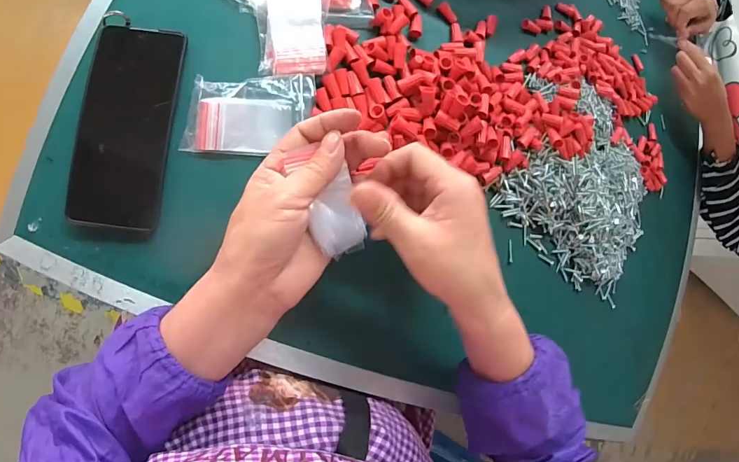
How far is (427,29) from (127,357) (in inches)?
14.68

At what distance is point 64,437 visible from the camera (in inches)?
8.22

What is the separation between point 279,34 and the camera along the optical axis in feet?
1.040

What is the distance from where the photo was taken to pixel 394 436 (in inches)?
12.91

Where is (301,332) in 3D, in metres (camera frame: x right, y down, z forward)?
(-0.054, 0.082, 0.340)

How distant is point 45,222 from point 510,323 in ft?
1.171

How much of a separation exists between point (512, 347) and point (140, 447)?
264 millimetres

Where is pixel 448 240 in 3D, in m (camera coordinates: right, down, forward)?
(0.047, 0.006, 0.255)

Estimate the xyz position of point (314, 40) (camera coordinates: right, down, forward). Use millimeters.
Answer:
(-40, -154, 322)

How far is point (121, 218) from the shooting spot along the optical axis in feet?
0.919

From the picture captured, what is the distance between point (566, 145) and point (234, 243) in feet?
1.050

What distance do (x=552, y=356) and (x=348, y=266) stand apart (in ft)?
0.575

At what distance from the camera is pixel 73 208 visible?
0.267 meters

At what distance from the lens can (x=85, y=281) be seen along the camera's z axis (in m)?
0.283

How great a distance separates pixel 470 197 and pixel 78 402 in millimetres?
298

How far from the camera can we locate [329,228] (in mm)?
278

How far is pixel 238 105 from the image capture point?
0.310m

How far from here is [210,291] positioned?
246 mm
